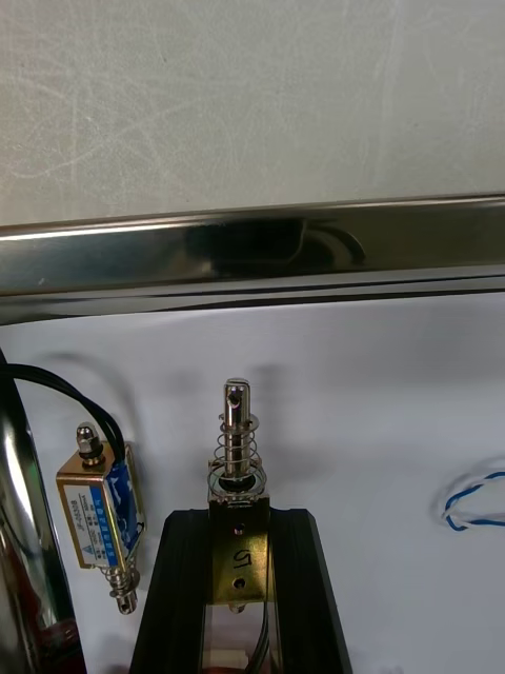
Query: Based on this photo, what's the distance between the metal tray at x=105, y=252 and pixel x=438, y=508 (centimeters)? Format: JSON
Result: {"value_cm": 11.6}
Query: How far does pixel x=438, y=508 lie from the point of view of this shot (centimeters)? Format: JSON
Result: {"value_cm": 12.1}
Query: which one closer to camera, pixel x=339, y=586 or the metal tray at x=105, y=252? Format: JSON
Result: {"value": "metal tray at x=105, y=252"}
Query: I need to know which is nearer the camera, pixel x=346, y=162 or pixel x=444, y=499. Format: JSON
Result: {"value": "pixel x=346, y=162"}
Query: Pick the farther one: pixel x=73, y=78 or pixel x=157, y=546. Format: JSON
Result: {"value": "pixel x=157, y=546"}
